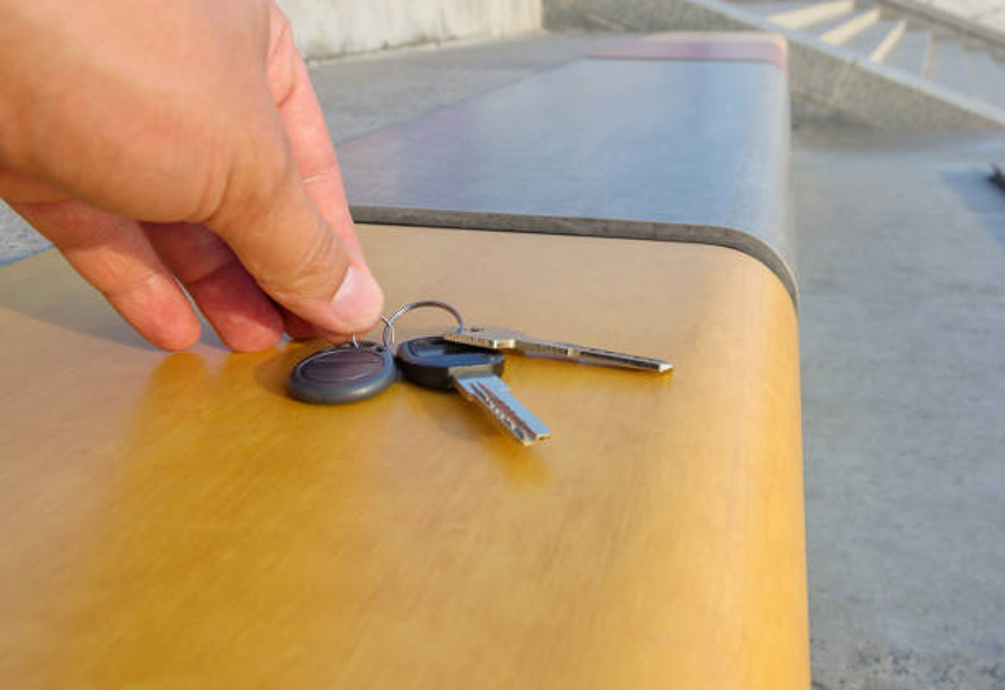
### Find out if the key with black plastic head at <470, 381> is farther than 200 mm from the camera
Yes.

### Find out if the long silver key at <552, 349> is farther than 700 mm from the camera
No.

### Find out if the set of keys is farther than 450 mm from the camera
No.

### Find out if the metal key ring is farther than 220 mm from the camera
Yes.

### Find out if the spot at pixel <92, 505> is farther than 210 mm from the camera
Yes.

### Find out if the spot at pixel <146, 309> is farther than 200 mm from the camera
Yes.

